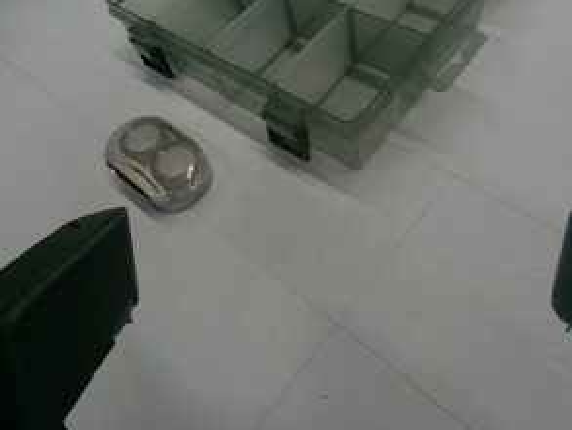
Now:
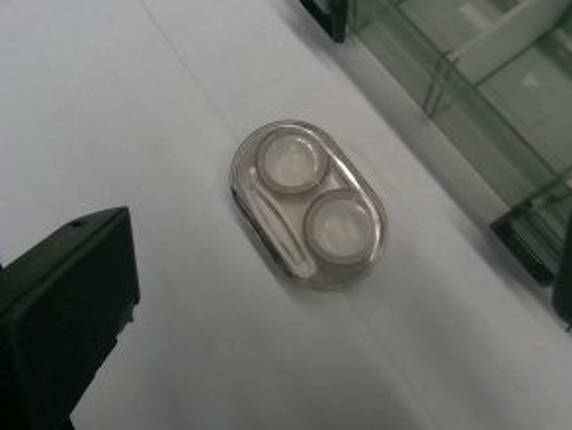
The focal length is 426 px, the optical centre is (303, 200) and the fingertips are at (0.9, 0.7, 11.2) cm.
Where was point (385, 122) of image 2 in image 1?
[205, 111]
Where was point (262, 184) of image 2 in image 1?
[128, 157]
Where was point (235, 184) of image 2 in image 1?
[111, 163]
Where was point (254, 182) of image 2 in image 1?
[124, 159]
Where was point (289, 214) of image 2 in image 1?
[146, 168]
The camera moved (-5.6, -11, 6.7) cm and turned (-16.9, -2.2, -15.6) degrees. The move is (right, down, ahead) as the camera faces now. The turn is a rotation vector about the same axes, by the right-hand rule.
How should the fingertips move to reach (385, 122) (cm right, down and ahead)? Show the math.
Same point in image 1: (205, 111)
Lens distortion: small
Without the rotation = (205, 111) rotated by (16.9, 2.2, 15.6) degrees = (260, -55)
Parallax in y = -55 - 122 = -177 px
Pixels from centre = -55 - 200 = -255 px
Depth = (focal length · move down - pixels from centre · move ahead) / parallax = (426 · (-11) - (-255) · 6.7) / (-177) = (-4686 - (-1708.5)) / (-177) = -2977.5 / (-177) = 16.8 cm
Right of the camera = (x - centre x) · depth / focal length = (385 - 303) · 16.8 / 426 = 3.2 cm
Down from the camera = (y - centre y) · depth / focal length = (122 - 200) · 16.8 / 426 = -3.1 cm
From the fingertips = (right, down, depth) - fingertips = (3.2, -3.1, 16.8) - (0.9, 0.7, 11.2) = (2.3, -3.8, 5.6) cm
Would closing now pinch that exact spot? no
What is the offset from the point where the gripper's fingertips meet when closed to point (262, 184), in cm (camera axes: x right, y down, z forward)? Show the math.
Same point in image 1: (128, 157)
Lens distortion: small
Without the rotation = (128, 157) rotated by (16.9, 2.2, 15.6) degrees = (169, -24)
Parallax in y = -24 - 184 = -208 px
Pixels from centre = -24 - 200 = -224 px
Depth = (focal length · move down - pixels from centre · move ahead) / parallax = (426 · (-11) - (-224) · 6.7) / (-208) = (-4686 - (-1500.8)) / (-208) = -3185.2 / (-208) = 15.3 cm
Right of the camera = (x - centre x) · depth / focal length = (262 - 303) · 15.3 / 426 = -1.5 cm
Down from the camera = (y - centre y) · depth / focal length = (184 - 200) · 15.3 / 426 = -0.6 cm
From the fingertips = (right, down, depth) - fingertips = (-1.5, -0.6, 15.3) - (0.9, 0.7, 11.2) = (-2.4, -1.3, 4.1) cm
Would closing now pinch that exact spot? no
